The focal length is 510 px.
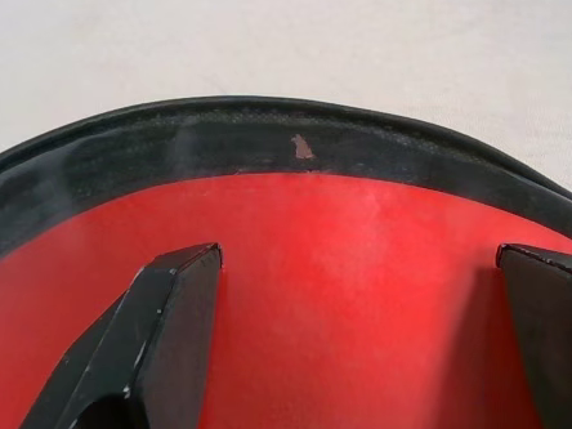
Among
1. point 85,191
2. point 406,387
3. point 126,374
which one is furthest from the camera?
point 85,191

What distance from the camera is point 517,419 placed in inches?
3.41

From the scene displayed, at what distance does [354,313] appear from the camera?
0.10 meters

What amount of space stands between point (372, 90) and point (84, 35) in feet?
0.34

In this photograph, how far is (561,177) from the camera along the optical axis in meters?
0.13

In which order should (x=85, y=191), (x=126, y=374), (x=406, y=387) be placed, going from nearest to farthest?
(x=126, y=374), (x=406, y=387), (x=85, y=191)

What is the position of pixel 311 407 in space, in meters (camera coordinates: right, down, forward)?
(0.005, 0.036, 0.093)

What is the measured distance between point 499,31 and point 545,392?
0.12 metres

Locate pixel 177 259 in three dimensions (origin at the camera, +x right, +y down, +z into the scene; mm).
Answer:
(-19, 8, 92)

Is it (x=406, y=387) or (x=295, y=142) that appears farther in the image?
(x=295, y=142)

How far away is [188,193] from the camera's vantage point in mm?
125

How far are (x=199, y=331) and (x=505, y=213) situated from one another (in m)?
0.07

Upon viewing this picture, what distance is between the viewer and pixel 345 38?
0.17 meters

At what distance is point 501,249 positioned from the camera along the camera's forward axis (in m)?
0.10

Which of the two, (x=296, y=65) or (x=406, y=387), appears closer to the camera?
(x=406, y=387)

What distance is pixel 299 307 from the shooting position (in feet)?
0.34

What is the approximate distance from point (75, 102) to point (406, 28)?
10.9 cm

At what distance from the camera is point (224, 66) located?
16.5 cm

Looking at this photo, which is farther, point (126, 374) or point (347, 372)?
point (347, 372)

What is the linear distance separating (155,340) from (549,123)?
12.2 centimetres

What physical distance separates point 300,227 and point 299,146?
24mm

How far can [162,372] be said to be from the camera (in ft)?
0.22

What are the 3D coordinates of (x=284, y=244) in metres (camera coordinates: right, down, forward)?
(0.000, 0.007, 0.114)
